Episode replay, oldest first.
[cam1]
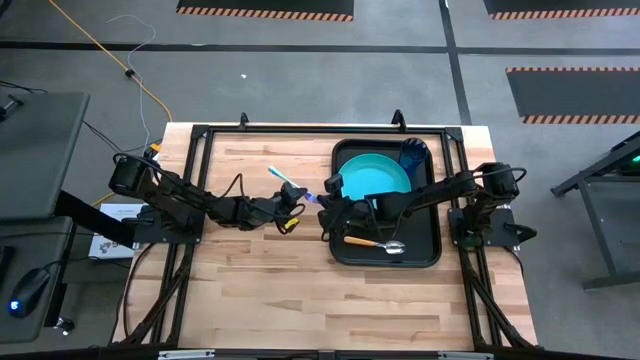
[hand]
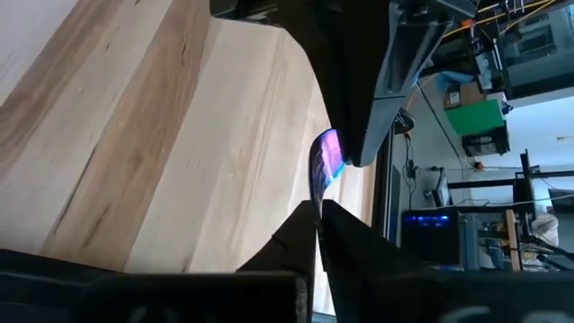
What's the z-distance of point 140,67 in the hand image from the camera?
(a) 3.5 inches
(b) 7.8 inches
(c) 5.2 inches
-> (b)
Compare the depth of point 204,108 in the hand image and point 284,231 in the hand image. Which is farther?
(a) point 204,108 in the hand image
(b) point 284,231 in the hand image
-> (a)
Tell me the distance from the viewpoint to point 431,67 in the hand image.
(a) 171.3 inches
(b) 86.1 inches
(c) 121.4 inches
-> (c)
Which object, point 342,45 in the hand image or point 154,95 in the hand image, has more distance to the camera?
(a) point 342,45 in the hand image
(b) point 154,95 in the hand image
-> (b)
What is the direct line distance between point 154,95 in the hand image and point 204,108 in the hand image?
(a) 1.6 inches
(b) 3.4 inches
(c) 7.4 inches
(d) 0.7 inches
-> (a)
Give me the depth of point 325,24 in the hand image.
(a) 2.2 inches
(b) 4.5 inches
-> (b)
